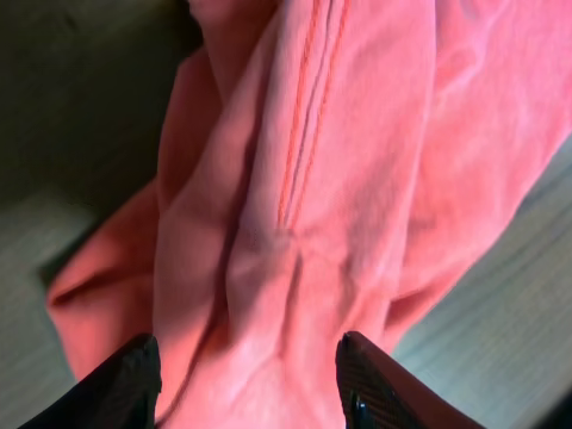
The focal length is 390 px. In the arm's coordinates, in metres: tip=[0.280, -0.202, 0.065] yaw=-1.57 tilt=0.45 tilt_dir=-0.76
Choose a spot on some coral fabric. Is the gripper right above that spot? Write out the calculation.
Coral fabric: at (285, 165)
Where the gripper would land: (215, 307)
Offset right in the image ≈ 0.017 m
Offset up in the image ≈ 0.045 m
Image right, in the arm's axes = (cos(yaw), sin(yaw)) = (cos(-1.57), sin(-1.57)) = (0.001, -1.000)
Image up, in the arm's axes = (-sin(yaw), cos(yaw)) = (1.000, 0.001)
Move = offset right · image right + offset up · image up = 0.017 · (0.001, -1.000) + 0.045 · (1.000, 0.001) = (0.045, -0.017) m
New position = tip + move = (0.280, -0.202) + (0.045, -0.017) = (0.325, -0.219) m
Distance to move = √(0.045² + (-0.017)²) = 0.048 m
Lined up (within 0.02 m)? 0.048 ≥ 0.02, so no
